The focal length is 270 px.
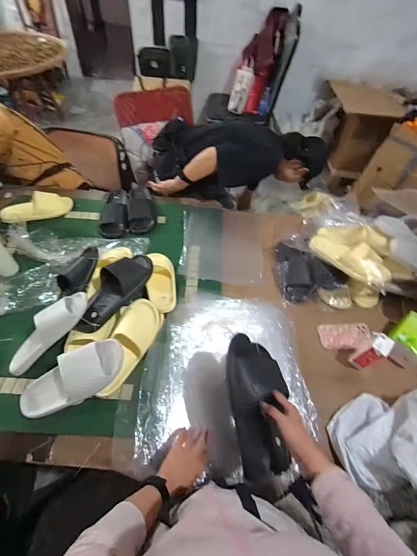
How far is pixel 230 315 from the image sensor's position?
0.814m

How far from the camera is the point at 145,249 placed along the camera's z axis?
3.135 ft

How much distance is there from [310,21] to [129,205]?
1.655 metres

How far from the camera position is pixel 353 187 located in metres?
1.703

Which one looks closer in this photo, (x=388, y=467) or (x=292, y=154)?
(x=388, y=467)

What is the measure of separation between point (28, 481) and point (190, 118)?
5.392ft

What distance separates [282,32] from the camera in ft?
5.395

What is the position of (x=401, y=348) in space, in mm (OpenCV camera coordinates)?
(510, 186, 725)

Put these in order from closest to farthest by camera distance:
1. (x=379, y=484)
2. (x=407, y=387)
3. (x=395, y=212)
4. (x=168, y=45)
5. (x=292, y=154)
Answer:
(x=379, y=484) → (x=407, y=387) → (x=395, y=212) → (x=292, y=154) → (x=168, y=45)

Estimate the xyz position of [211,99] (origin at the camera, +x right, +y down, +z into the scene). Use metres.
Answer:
(0.024, -1.369, 2.103)

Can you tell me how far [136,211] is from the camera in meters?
1.011

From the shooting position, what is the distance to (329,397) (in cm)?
79.2

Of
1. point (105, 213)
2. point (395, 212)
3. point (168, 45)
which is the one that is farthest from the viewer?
point (168, 45)

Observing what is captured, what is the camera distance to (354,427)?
675 millimetres

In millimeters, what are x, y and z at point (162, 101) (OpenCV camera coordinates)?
(-233, -892, 1386)

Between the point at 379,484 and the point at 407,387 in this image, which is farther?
the point at 407,387

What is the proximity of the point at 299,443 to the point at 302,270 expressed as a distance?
53.3cm

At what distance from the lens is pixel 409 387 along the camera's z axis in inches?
29.41

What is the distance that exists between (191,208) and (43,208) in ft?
1.822

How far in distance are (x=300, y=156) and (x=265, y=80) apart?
1.034m

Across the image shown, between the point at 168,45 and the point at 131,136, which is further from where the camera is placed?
the point at 168,45

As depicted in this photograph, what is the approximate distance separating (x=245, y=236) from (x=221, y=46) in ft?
5.196

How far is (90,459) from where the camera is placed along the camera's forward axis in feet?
2.040
